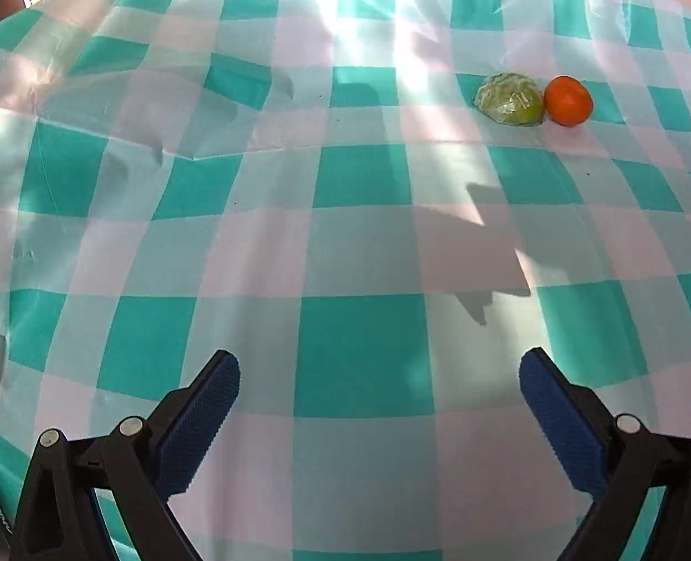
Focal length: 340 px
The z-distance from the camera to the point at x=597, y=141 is 8 in.
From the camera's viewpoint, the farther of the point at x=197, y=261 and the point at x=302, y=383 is the point at x=197, y=261.
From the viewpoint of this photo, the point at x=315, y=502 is 4 in away.
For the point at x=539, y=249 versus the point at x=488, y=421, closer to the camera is the point at x=488, y=421.
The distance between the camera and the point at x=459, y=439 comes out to 5 in.
